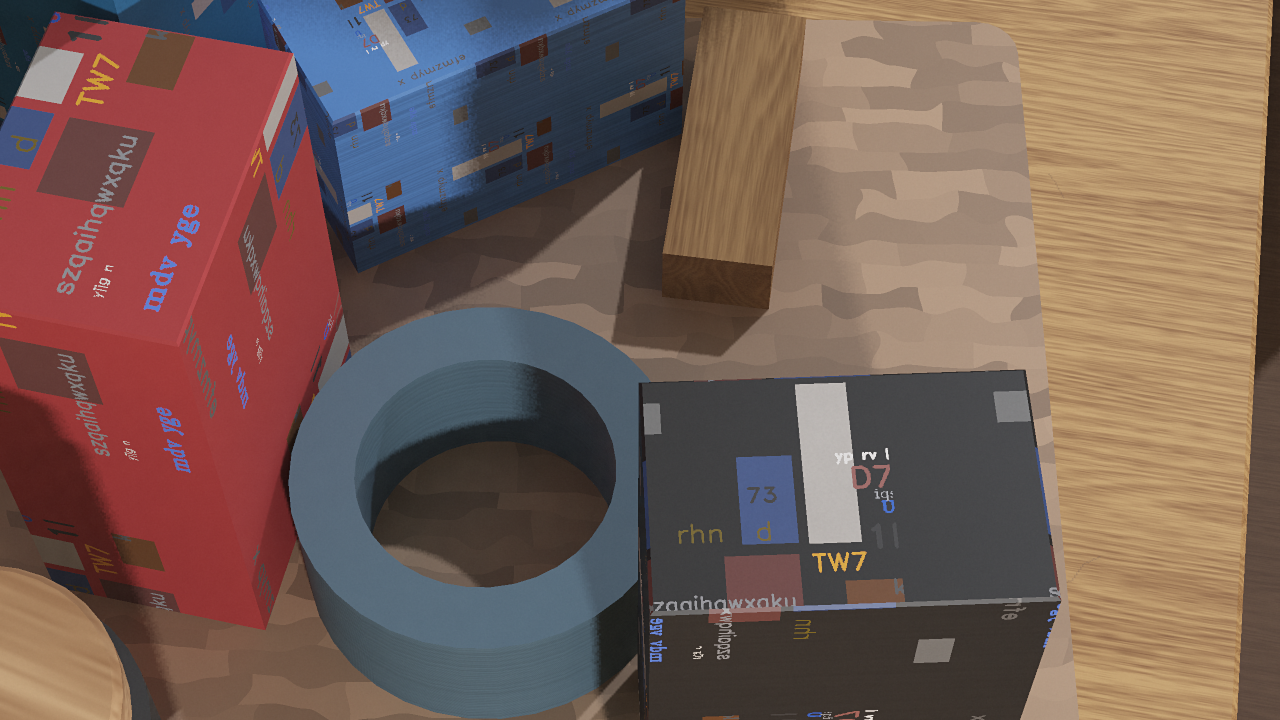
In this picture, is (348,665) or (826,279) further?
(826,279)

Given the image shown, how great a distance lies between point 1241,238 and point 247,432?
34.5cm

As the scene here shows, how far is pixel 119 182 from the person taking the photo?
58.9 centimetres

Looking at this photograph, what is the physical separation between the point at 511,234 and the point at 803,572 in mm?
276

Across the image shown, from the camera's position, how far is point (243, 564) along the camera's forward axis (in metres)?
0.661

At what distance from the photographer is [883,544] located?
0.531 m

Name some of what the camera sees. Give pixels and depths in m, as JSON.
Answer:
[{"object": "box", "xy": [841, 548], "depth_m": 0.531}]

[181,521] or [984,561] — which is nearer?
[984,561]

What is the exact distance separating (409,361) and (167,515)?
8.9cm

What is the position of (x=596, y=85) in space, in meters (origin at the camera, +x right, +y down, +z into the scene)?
(-0.014, -0.089, 0.751)

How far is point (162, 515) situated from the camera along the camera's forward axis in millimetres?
645

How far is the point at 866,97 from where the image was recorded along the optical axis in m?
0.808

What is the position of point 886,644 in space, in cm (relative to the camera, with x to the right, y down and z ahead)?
(5.7, 6.6, 54.0)

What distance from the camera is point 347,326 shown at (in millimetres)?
756

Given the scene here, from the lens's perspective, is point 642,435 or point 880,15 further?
point 880,15

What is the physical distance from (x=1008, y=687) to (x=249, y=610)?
0.786 feet

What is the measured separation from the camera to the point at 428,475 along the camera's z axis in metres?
0.726

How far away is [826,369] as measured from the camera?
2.453 ft
